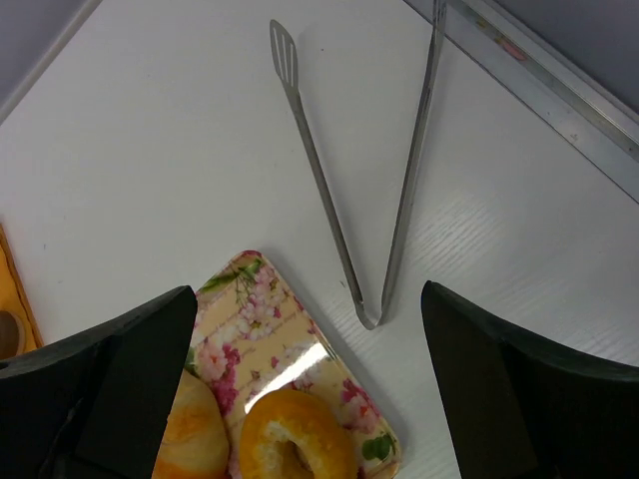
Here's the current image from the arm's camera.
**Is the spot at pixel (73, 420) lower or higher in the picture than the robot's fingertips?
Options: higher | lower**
lower

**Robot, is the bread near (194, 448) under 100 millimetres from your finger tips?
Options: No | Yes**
No

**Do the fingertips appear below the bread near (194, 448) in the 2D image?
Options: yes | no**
no

